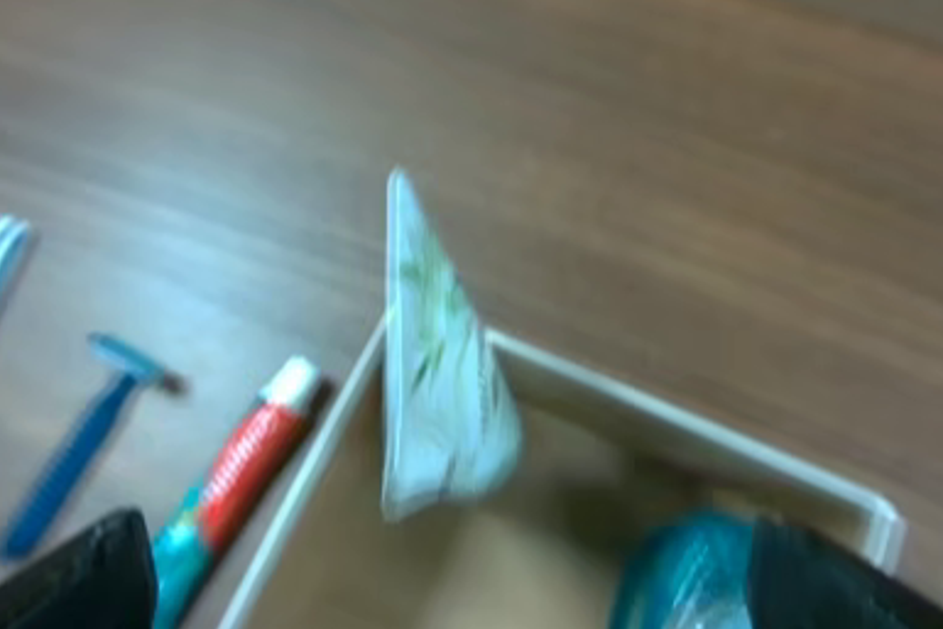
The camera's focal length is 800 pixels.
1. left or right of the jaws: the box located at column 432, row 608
left
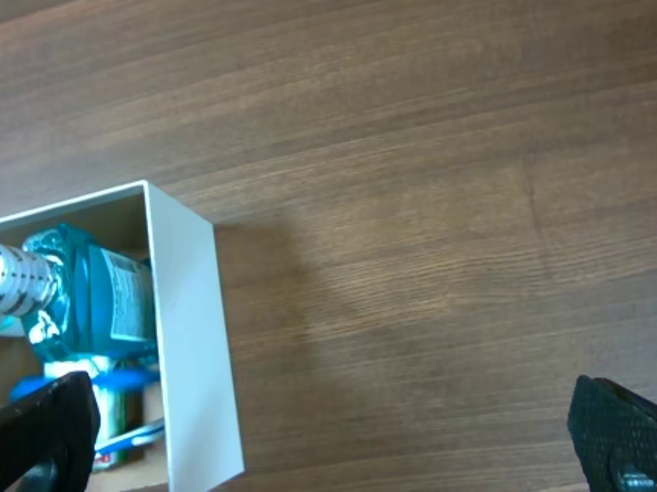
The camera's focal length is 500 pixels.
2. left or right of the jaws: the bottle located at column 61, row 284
left
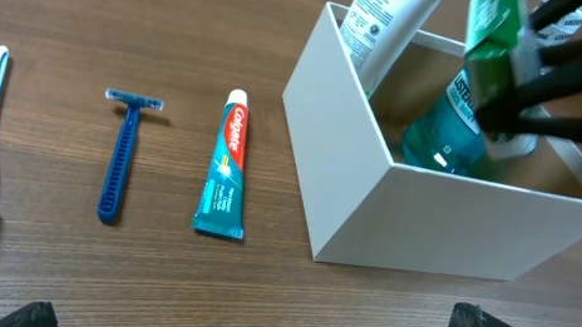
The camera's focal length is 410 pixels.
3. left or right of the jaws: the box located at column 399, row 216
right
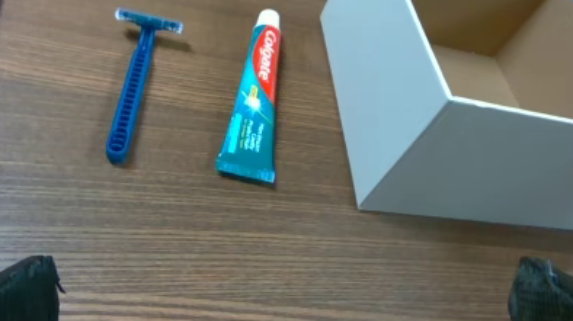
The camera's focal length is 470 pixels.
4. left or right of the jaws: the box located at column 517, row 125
right
